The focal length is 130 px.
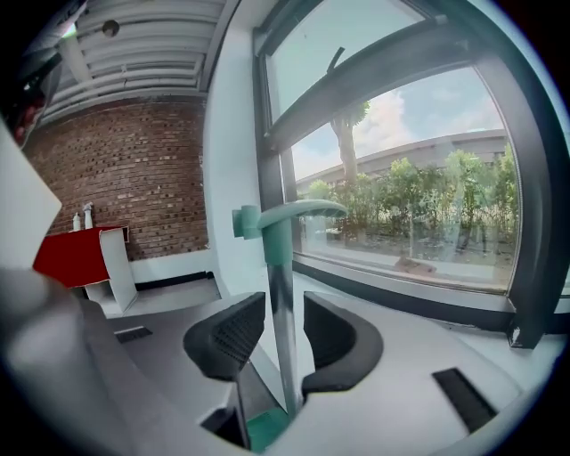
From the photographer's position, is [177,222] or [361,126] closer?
[361,126]

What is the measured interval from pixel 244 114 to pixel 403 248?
37.54 inches

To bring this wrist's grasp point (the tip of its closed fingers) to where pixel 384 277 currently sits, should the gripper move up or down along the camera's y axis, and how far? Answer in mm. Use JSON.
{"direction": "down", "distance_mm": 102}

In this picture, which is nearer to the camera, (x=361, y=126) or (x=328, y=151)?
(x=361, y=126)

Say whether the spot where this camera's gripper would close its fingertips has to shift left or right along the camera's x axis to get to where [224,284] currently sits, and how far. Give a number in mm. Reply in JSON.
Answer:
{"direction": "left", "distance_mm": 256}

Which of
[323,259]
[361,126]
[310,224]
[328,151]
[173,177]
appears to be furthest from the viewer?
[173,177]

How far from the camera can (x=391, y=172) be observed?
1.027ft

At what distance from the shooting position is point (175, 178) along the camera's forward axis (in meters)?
1.27

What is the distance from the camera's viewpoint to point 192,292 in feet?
3.73

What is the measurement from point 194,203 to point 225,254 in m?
1.19

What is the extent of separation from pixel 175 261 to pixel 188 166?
3.677 feet

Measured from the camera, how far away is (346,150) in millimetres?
416

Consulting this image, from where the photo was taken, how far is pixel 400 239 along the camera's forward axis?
32.6cm

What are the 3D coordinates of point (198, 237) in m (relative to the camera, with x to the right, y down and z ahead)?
(-1.022, 0.138, 1.439)

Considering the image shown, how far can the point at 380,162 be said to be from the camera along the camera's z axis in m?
0.33

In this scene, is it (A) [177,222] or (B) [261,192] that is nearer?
(B) [261,192]

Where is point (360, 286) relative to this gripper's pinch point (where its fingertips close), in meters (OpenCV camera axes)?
(0.227, 0.123, 0.233)

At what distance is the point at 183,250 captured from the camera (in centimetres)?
133.5

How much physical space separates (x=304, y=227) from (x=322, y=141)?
1.353 feet

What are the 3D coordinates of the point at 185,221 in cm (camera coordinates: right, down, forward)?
(-113.9, -5.1, 135.5)

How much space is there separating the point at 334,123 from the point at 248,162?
44.4 centimetres

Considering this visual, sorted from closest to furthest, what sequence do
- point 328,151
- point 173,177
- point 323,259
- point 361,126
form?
point 361,126
point 328,151
point 323,259
point 173,177

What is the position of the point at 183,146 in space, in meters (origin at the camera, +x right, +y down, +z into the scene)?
(-1.228, -0.973, 1.280)

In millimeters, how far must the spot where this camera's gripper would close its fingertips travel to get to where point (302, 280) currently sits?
447

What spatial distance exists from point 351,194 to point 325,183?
0.415 ft

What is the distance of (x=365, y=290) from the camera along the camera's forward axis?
32.5cm

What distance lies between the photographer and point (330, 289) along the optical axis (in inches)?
16.53
